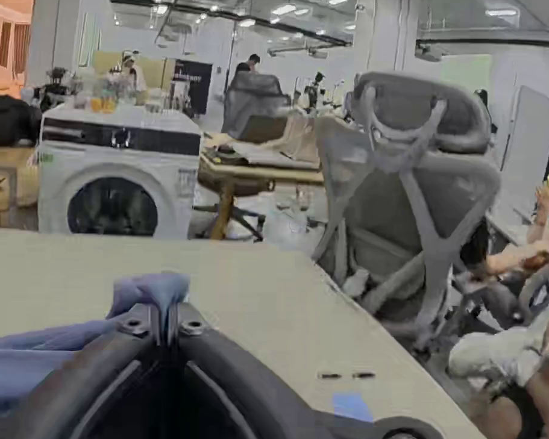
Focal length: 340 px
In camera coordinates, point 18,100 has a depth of 862 millimeters.
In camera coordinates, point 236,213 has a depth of 2390 millimeters.
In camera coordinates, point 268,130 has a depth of 1587 millimeters.
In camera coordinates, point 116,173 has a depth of 1095 millimeters.
